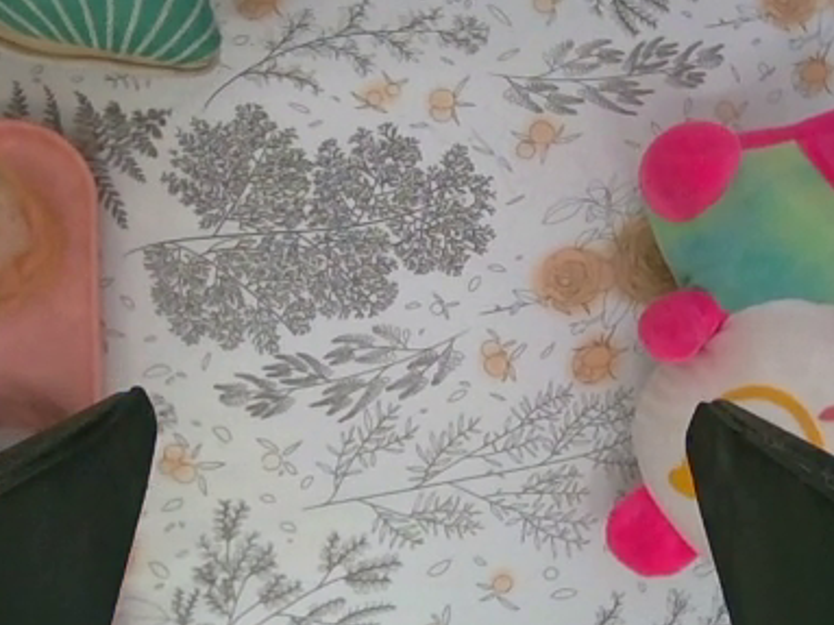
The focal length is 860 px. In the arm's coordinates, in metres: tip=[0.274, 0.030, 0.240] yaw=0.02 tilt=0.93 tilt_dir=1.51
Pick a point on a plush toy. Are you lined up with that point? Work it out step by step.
Plush toy: at (795, 332)
Spot straight below the gripper: (371, 380)
Gap right in the picture ≈ 0.157 m
Gap up in the picture ≈ 0.020 m
Picture right, in the arm's axes = (cos(yaw), sin(yaw)) = (cos(0.02), sin(0.02)) = (1.000, 0.020)
Picture up, in the arm's axes = (-sin(yaw), cos(yaw)) = (-0.020, 1.000)
Move = gap right × picture right + gap up × picture up = 0.157 × (1.000, 0.020) + 0.020 × (-0.020, 1.000) = (0.157, 0.023) m
New position = tip + move = (0.274, 0.030) + (0.157, 0.023) = (0.431, 0.053) m
Length of the move = √(0.157² + 0.023²) = 0.159 m
Lined up (within 0.02 m)? 0.159 ≥ 0.02, so no
